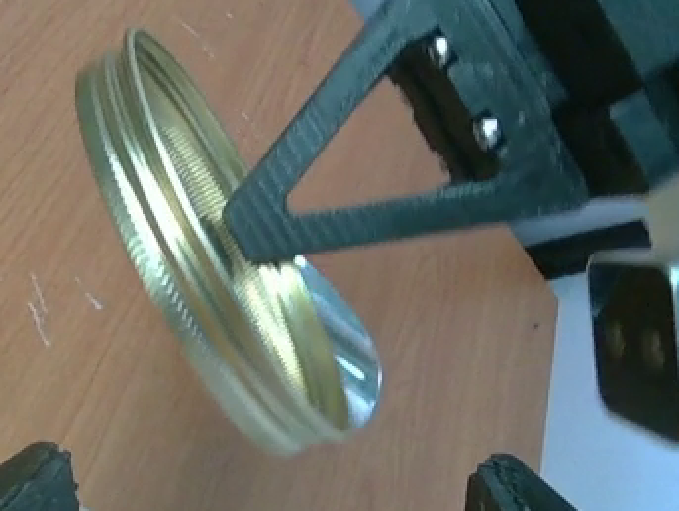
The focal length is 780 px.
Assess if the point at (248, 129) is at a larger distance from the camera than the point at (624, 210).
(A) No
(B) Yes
A

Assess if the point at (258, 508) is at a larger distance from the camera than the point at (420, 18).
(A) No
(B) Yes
B

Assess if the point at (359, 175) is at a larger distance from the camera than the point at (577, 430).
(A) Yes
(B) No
B

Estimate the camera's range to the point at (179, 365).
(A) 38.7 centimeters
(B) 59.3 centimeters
A

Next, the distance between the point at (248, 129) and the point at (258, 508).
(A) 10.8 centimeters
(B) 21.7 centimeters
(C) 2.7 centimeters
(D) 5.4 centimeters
B

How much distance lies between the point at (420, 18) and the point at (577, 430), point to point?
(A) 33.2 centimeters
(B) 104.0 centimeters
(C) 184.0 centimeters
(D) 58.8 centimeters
D

